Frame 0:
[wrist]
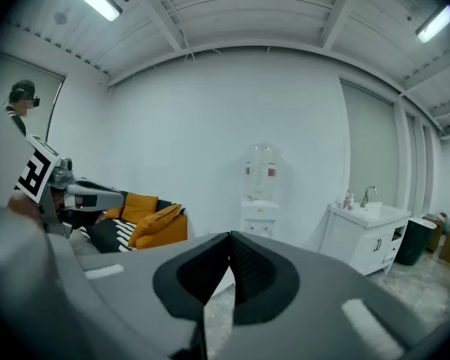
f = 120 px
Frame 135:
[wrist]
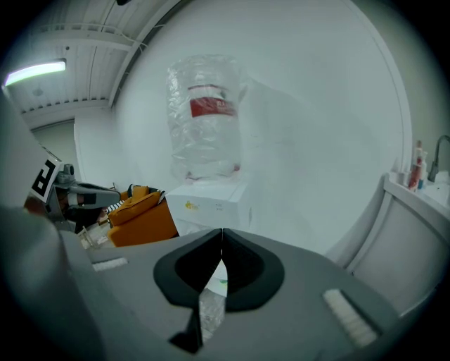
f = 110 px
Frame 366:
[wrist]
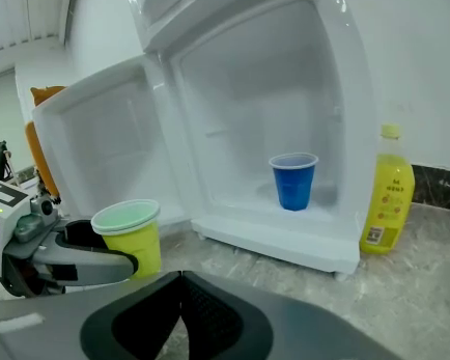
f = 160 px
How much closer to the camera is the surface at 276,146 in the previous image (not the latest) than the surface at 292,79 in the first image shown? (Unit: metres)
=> 0.599 metres
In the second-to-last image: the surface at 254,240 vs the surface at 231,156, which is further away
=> the surface at 231,156
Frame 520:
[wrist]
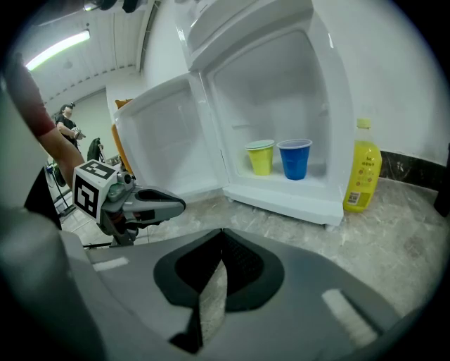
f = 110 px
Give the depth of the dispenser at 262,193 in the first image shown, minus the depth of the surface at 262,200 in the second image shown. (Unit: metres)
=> 0.416 metres
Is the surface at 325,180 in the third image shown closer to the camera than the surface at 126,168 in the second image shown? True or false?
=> true
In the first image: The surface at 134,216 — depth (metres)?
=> 1.393 metres
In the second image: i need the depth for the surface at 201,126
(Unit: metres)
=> 0.312 metres
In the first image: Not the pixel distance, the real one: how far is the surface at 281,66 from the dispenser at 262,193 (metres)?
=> 1.620 metres
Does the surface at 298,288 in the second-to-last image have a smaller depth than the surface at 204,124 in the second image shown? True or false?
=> true
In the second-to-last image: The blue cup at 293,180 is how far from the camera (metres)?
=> 0.232 metres
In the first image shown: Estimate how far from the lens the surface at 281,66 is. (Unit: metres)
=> 1.067 metres
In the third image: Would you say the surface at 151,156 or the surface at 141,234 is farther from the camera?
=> the surface at 151,156
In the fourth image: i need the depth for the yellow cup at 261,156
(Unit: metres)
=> 0.246 metres
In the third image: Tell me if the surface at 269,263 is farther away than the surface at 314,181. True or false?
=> false
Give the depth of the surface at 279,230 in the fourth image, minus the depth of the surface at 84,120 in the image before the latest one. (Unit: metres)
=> -0.042 metres
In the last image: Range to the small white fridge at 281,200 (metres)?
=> 0.215 metres
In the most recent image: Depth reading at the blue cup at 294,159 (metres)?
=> 0.189 metres
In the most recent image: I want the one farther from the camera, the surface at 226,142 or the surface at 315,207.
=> the surface at 226,142
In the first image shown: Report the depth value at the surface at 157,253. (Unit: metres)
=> 0.066 metres
